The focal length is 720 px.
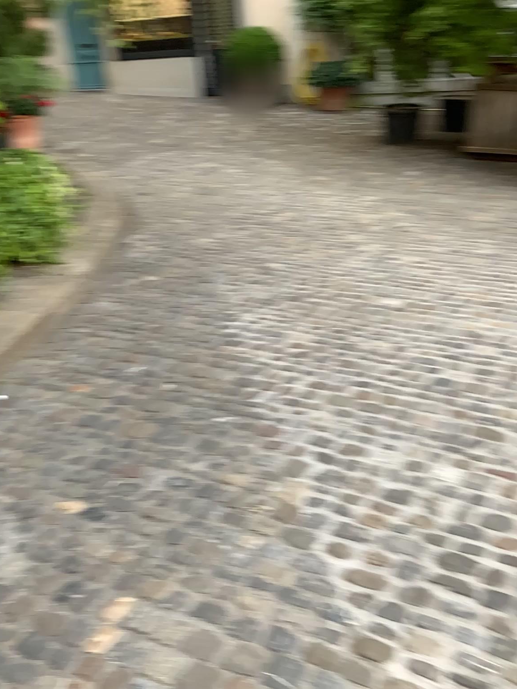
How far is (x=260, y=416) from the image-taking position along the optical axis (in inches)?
116

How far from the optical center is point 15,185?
14.7ft

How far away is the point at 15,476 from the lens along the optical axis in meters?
2.72

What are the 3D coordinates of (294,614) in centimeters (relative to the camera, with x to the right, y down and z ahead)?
(10, 74, 196)

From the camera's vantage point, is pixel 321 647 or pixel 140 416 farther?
pixel 140 416

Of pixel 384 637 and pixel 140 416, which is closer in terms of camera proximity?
pixel 384 637

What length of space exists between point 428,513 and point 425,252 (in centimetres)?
278

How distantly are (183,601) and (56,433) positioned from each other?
1.20m

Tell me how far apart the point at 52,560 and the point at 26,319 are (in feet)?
6.43

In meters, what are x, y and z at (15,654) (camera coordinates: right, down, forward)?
(-0.64, 0.82, 1.92)

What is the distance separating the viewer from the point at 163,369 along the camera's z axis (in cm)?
343

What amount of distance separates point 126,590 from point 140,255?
3198 millimetres

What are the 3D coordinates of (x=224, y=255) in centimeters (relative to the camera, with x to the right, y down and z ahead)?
(-23, -60, 487)

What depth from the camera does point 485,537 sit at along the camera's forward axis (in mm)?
2206

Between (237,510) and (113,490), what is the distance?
18.9 inches

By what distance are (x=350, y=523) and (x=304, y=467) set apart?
0.36 metres

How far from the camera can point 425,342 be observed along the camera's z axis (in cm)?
350

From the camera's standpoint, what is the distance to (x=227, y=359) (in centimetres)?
347

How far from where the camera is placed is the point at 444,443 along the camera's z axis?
2.69 metres

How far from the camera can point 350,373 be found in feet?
10.7
